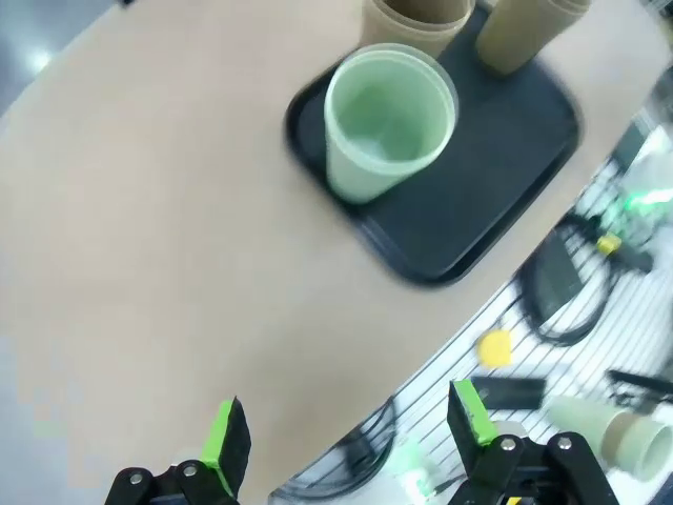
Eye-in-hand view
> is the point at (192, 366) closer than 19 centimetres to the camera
No
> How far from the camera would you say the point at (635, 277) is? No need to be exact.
59 centimetres
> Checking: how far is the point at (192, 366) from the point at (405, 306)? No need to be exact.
24 centimetres
